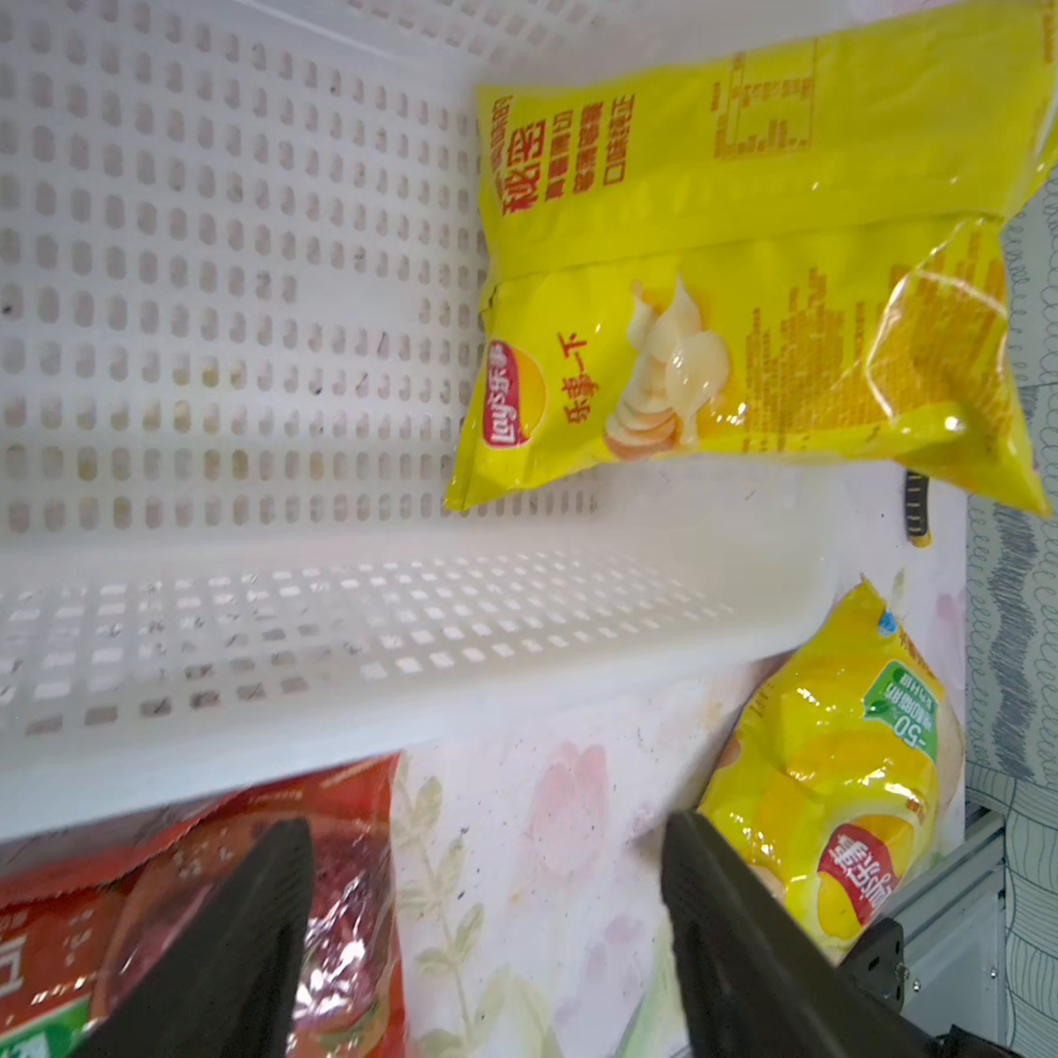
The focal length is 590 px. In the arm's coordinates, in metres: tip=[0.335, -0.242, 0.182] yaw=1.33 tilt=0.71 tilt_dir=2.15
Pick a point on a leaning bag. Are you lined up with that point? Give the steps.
Leaning bag: at (734, 275)
Going straight down, the gripper lands at: (369, 741)
Error right in the picture ≈ 0.113 m
Error up in the picture ≈ 0.124 m
Picture right, in the arm's axes = (cos(yaw), sin(yaw)) = (cos(1.33), sin(1.33)) = (0.238, 0.971)
Picture up, in the arm's axes = (-sin(yaw), cos(yaw)) = (-0.971, 0.238)
Move = error right · picture right + error up · picture up = 0.113 · (0.238, 0.971) + 0.124 · (-0.971, 0.238) = (-0.094, 0.139) m
New position = tip + move = (0.335, -0.242) + (-0.094, 0.139) = (0.241, -0.103) m
Length of the move = √((-0.094)² + 0.139²) = 0.168 m
Lined up (within 0.02 m)? 0.168 ≥ 0.02, so no
